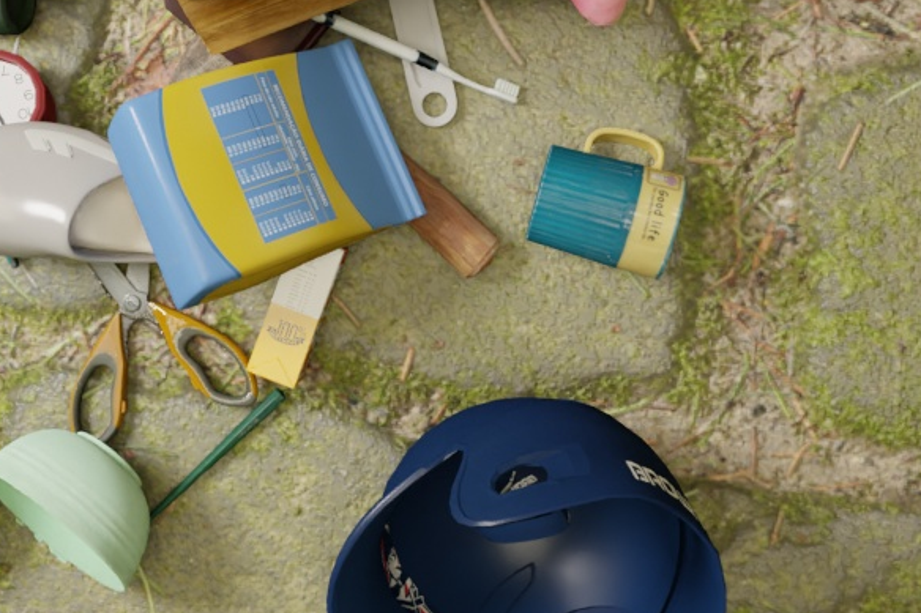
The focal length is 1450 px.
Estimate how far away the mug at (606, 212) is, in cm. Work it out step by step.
Edges: (541, 173), (681, 215)
True size parallel to the image plane ≈ 11.4 cm
Apparent size = sqrt((681 - 541)^2 + (215 - 173)^2) = 146 px
Depth = focal length * true size / apparent size = 1450 * 11.4 / 146 = 113.2 cm
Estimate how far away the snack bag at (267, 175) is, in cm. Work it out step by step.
Edges: (138, 217), (385, 115)
True size parallel to the image plane ≈ 20.2 cm
Apparent size = sqrt((385 - 138)^2 + (217 - 115)^2) = 267 px
Depth = focal length * true size / apparent size = 1450 * 20.2 / 267 = 109.7 cm
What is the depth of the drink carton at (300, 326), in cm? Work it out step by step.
Edges: (335, 250), (283, 389)
True size parallel to the image plane ≈ 11.9 cm
Apparent size = sqrt((335 - 283)^2 + (389 - 250)^2) = 148 px
Depth = focal length * true size / apparent size = 1450 * 11.9 / 148 = 116.6 cm
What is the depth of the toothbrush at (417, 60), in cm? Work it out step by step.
Edges: (316, 18), (519, 97)
True size parallel to the image plane ≈ 17.3 cm
Apparent size = sqrt((519 - 316)^2 + (97 - 18)^2) = 218 px
Depth = focal length * true size / apparent size = 1450 * 17.3 / 218 = 115.1 cm
